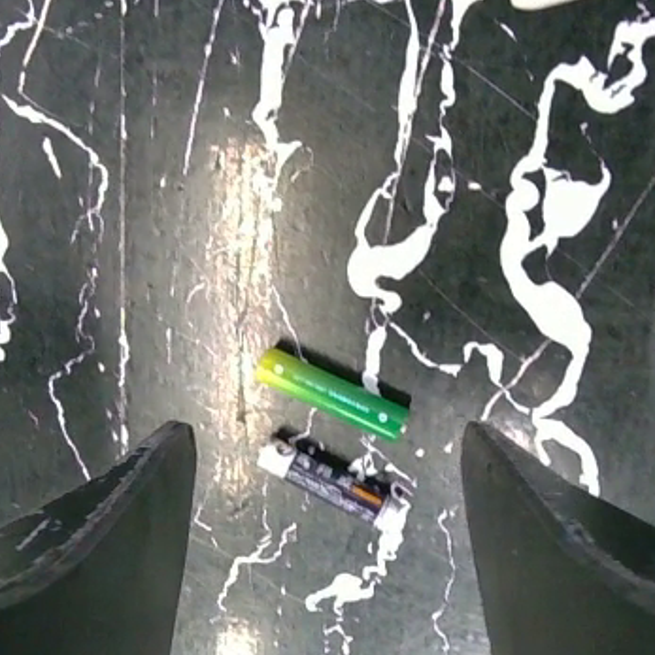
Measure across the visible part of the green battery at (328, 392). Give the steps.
True span ≈ 4.2 cm
Opposite edges: (259, 361), (401, 426)
Span in pixels = √((401 - 259)² + (426 - 361)²) = 156 px
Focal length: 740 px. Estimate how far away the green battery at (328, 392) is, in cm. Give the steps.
Distance from the camera = focal length × true span / span in pixels = 740 × 4.2 / 156 = 19.9 cm
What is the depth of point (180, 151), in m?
0.201
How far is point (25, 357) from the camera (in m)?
0.231
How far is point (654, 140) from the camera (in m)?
0.173
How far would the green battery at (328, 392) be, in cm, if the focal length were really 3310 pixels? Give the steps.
Distance from the camera = focal length × true span / span in pixels = 3310 × 4.2 / 156 = 89.1 cm
